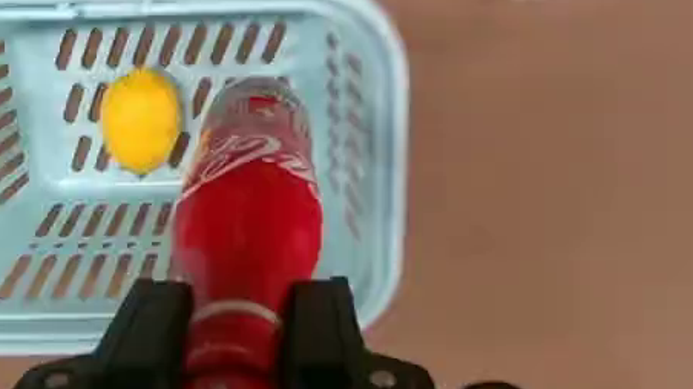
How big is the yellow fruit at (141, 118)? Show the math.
Actual size ≈ 8.6 cm
Edge pixels: (141, 66), (141, 173)
Size in pixels = 173 − 66 = 107 px
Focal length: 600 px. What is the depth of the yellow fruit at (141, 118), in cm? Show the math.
Distance from the camera = focal length × actual size ÷ size in pixels = 600 × 8.6 ÷ 107 = 48.2 cm
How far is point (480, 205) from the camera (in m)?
0.545
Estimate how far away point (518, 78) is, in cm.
50.6
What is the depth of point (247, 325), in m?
0.123
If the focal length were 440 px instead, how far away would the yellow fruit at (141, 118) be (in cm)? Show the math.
Distance from the camera = focal length × actual size ÷ size in pixels = 440 × 8.6 ÷ 107 = 35.4 cm
